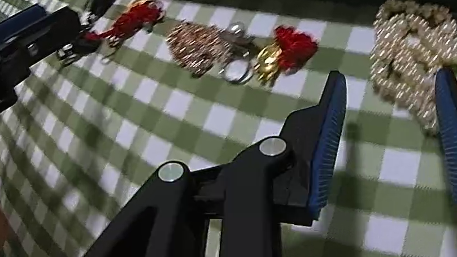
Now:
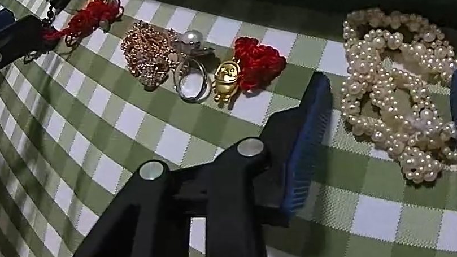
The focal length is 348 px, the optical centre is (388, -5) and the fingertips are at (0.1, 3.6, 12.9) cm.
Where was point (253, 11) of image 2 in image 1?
[286, 6]
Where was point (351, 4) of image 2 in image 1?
out of view
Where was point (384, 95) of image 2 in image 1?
[405, 62]
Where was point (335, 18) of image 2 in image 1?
[360, 9]
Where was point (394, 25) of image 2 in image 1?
[411, 12]
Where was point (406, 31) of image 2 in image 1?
[421, 16]
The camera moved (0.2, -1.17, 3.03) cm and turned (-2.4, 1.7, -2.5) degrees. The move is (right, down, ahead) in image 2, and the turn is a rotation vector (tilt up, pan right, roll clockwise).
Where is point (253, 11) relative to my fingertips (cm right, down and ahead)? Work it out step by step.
Match in image 1: (286, 6)
Lens distortion: small
Without the rotation = (286, 6) rotated by (2.4, -1.7, 2.5) degrees = (275, -13)
Shift in y = -13 - 11 = -24 px
Pixels from centre = -13 - (-5) = -8 px
Depth = (focal length * move down - pixels from centre * move ahead) / shift = (348 * (-1.17) - (-8) * 3.03) / (-24) = (-407.16 - (-24.24)) / (-24) = -382.92 / (-24) = 16.0 cm
Right of the camera: about -6.6 cm
Down from the camera: about 0.7 cm
From the fingertips = (right, down, depth) - fingertips = (-6.6, 0.7, 16.0) - (0.1, 3.6, 12.9) = (-6.7, -2.9, 3.1) cm
Would closing now pinch that exact spot? no
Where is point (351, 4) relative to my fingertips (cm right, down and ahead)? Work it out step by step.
Match in image 1: out of view, so can't triangulate
Depth by eye: about 14.2 cm
Right of the camera = (x - centre x) * depth / focal length = (351 - 388) * 14.2 / 348 = -1.5 cm
Down from the camera = (y - centre y) * depth / focal length = (4 - (-5)) * 14.2 / 348 = 0.4 cm
From the fingertips = (right, down, depth) - fingertips = (-1.5, 0.4, 14.2) - (0.1, 3.6, 12.9) = (-1.6, -3.2, 1.3) cm
Would closing now pinch that exact spot? no
